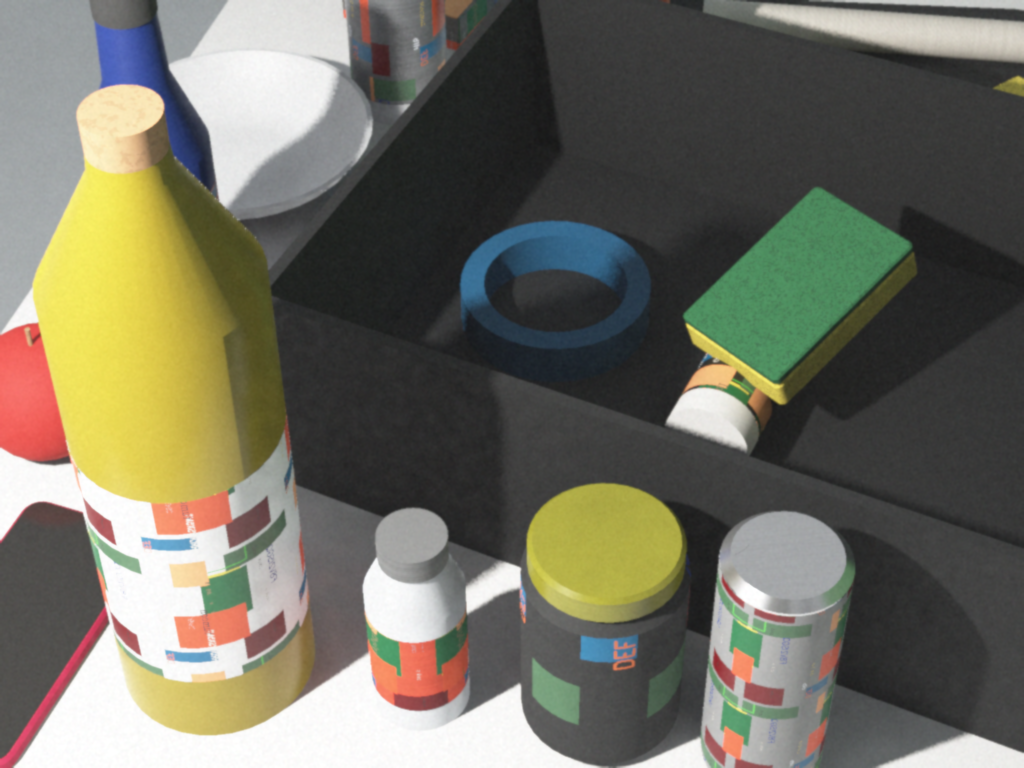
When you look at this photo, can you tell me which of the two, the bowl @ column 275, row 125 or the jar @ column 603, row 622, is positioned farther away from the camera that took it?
the bowl

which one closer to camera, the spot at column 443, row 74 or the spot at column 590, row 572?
the spot at column 590, row 572

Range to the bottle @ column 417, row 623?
82.6 centimeters

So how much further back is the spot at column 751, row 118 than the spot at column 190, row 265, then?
37.5 centimeters

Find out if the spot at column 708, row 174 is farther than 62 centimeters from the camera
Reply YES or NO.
YES

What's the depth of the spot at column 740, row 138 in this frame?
109.9 centimeters

